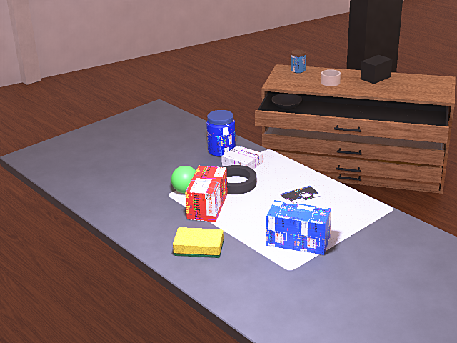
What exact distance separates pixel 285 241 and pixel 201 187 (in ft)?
0.772

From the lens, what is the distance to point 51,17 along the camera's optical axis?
4.722 m

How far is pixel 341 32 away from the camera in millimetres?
5494

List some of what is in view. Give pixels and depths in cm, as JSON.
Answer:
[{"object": "jar", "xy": [221, 132], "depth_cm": 187.9}, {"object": "box", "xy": [206, 194], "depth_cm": 161.2}]

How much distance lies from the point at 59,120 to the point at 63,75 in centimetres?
73.2

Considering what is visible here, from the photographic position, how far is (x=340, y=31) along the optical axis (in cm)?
550.9

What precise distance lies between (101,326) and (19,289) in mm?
428

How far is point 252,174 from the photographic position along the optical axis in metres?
1.782

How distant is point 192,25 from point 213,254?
3951mm

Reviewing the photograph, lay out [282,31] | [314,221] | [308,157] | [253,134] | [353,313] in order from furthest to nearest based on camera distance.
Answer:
1. [282,31]
2. [253,134]
3. [308,157]
4. [314,221]
5. [353,313]

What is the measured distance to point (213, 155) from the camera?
6.327 feet

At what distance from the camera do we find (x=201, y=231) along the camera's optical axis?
5.123ft

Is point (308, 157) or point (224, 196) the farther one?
point (308, 157)

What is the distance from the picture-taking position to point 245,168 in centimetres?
181.2

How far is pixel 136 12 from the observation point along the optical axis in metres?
5.004

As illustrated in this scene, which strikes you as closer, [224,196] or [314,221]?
[314,221]

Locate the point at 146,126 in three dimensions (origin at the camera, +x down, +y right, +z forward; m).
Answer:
(-0.130, -0.237, 2.097)

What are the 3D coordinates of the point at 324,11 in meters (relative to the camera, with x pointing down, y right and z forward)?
(-1.290, 0.773, 5.811)
